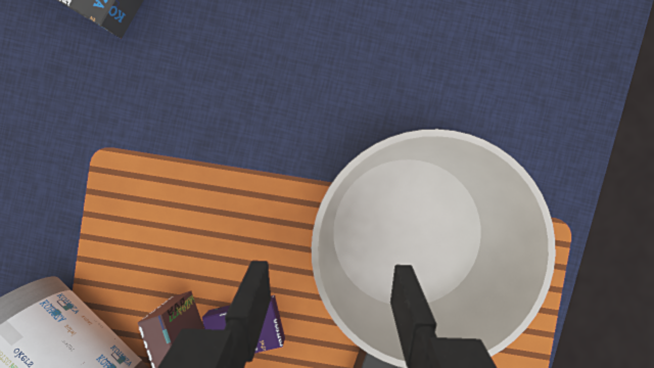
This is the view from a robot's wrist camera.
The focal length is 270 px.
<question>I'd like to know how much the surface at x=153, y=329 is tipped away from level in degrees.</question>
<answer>0</answer>
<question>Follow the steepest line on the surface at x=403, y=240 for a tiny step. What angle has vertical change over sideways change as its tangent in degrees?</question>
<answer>0</answer>
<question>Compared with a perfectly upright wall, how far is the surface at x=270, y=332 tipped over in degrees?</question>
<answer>90</answer>
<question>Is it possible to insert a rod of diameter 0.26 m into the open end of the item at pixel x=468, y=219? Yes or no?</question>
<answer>no</answer>
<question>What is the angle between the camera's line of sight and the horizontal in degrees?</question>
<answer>89</answer>
